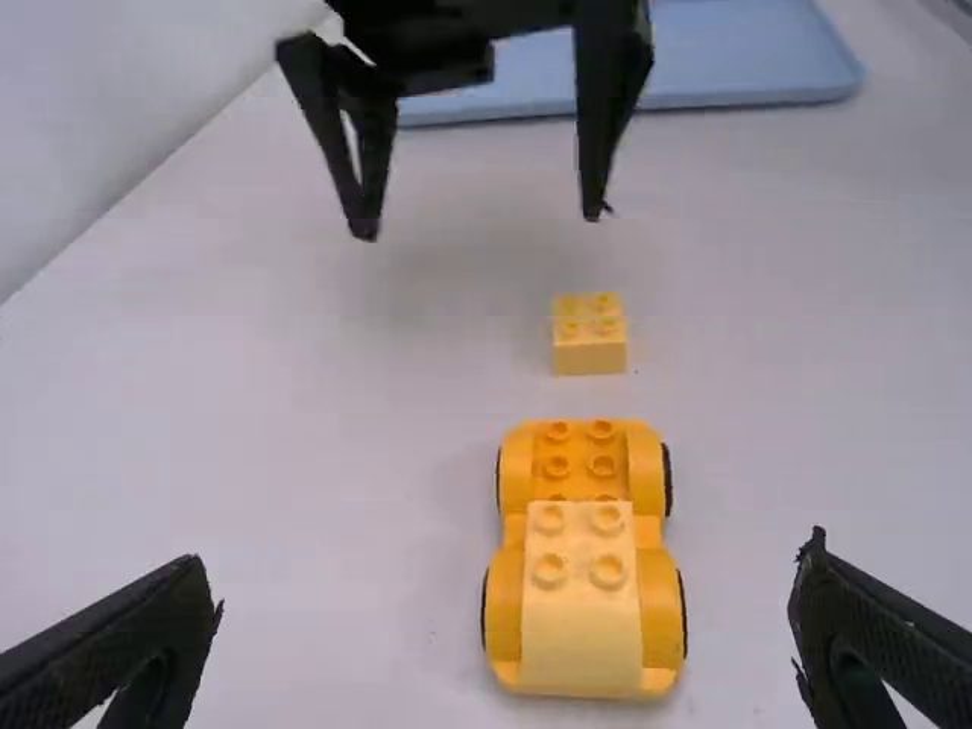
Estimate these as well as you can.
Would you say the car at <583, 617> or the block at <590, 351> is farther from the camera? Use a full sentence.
Between the car at <583, 617> and the block at <590, 351>, the object deeper in the scene is the block.

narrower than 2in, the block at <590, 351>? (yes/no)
Yes.

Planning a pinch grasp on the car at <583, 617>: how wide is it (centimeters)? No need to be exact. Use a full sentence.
The car at <583, 617> is approximately 5cm in width.

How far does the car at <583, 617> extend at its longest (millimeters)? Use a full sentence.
The length of the car at <583, 617> is about 96mm.

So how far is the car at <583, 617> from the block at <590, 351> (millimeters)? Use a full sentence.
Between the car at <583, 617> and the block at <590, 351>, the distance is 130mm.

